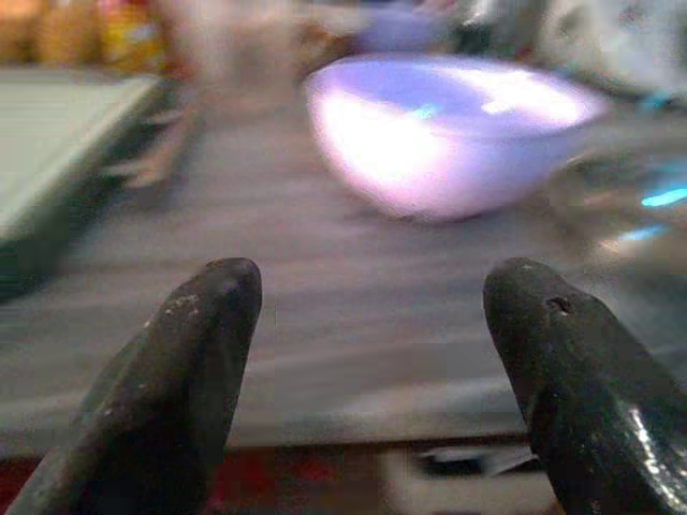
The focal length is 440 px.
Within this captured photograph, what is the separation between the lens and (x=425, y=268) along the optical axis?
0.21 m

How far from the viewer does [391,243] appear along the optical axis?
0.23 metres

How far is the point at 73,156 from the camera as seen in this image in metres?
0.24

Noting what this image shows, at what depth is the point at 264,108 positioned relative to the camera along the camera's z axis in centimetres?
40.0

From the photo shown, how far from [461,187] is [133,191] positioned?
18.4cm

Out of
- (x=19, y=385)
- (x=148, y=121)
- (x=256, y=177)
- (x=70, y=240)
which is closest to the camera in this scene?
(x=19, y=385)

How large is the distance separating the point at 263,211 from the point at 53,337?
118 millimetres

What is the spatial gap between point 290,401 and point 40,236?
0.15 metres

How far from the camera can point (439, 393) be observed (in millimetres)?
155

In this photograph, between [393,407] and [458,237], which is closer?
[393,407]

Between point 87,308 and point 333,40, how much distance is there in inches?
16.83

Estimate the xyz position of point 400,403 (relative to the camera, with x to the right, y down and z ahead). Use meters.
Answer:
(0.018, 0.050, 0.152)

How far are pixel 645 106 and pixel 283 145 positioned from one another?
464 mm

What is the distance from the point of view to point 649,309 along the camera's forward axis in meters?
0.20

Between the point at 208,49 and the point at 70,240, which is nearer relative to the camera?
the point at 70,240

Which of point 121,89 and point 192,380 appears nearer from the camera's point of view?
point 192,380

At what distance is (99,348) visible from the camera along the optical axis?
15.8cm

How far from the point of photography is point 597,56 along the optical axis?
50.2 centimetres

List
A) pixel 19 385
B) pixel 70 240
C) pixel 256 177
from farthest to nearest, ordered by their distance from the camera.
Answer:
pixel 256 177 → pixel 70 240 → pixel 19 385

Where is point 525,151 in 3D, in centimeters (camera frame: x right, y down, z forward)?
(7.7, -4.7, 19.1)

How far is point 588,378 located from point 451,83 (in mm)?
263

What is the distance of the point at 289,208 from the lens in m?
0.25

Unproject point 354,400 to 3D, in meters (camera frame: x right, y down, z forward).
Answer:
(0.001, 0.048, 0.149)
